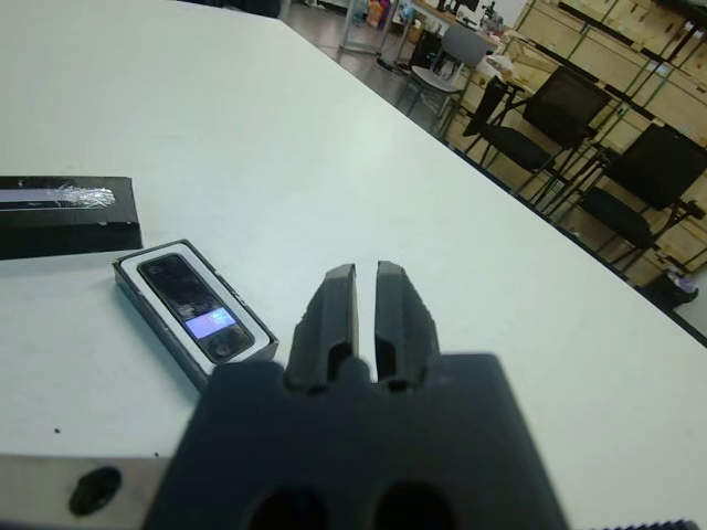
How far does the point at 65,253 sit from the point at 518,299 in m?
0.419

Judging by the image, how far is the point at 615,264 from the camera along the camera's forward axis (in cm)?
215.4

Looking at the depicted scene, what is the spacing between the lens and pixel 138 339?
0.198 meters

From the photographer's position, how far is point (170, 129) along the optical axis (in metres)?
0.350

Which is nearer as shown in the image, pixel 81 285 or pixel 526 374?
pixel 81 285

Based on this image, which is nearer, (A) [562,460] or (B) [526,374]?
(A) [562,460]

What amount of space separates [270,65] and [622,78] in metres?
2.506

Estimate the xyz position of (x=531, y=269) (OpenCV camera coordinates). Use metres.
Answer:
(0.230, -0.019, 0.451)

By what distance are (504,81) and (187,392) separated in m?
2.618

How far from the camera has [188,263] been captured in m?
0.222

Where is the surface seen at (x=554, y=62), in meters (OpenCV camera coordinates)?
(1.360, -1.590, 2.327)

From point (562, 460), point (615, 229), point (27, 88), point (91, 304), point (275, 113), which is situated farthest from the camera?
point (615, 229)

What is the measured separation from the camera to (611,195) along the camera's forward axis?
2090 millimetres

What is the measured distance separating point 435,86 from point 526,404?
2479 mm

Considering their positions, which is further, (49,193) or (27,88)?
(27,88)

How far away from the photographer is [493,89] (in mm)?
2054

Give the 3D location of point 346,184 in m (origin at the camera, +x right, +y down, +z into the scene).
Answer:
(-0.023, -0.124, 0.413)

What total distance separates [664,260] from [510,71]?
1644mm

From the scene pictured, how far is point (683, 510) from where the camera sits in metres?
0.270

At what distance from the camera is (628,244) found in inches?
82.25

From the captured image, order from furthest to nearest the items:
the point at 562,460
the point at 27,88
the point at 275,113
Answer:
the point at 275,113 > the point at 27,88 > the point at 562,460

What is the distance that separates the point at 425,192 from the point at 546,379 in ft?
0.978

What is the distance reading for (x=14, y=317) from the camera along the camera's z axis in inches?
7.02
